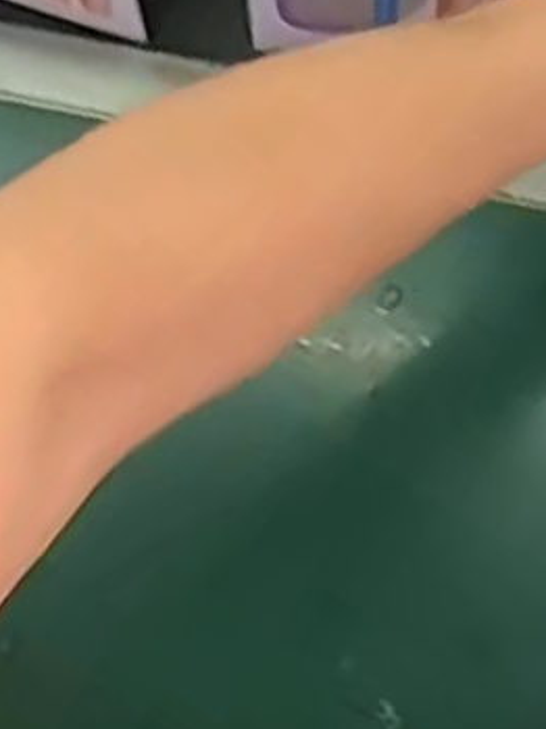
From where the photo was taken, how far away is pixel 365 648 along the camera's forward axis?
47.5cm

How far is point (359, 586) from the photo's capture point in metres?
0.482

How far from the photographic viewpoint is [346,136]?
32.1 cm

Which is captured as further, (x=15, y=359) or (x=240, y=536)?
(x=240, y=536)

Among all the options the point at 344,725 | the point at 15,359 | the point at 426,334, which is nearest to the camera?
the point at 15,359

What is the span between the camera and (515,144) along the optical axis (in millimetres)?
357

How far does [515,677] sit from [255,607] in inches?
3.95

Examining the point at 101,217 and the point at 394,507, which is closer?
the point at 101,217

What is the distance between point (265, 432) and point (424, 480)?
65 millimetres

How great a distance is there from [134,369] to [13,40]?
35.5 cm

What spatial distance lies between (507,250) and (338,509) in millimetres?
135

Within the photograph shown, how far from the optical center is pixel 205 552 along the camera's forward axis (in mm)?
474

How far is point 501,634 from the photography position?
483 millimetres

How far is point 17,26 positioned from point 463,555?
331mm

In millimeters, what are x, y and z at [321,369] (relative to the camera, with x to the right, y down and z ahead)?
(19, 2, 498)

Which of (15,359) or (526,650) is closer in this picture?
(15,359)

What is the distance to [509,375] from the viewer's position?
0.513 m

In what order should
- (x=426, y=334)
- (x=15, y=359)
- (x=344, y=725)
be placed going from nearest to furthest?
(x=15, y=359)
(x=344, y=725)
(x=426, y=334)

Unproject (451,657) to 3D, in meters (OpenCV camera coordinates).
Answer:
(0.066, 0.108, 0.478)

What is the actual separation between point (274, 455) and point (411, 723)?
10.9 cm

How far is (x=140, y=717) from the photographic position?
0.455 metres

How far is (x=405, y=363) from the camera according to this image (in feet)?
1.670

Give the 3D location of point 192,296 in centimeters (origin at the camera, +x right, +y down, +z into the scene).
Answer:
(-2.0, -1.7, 30.1)
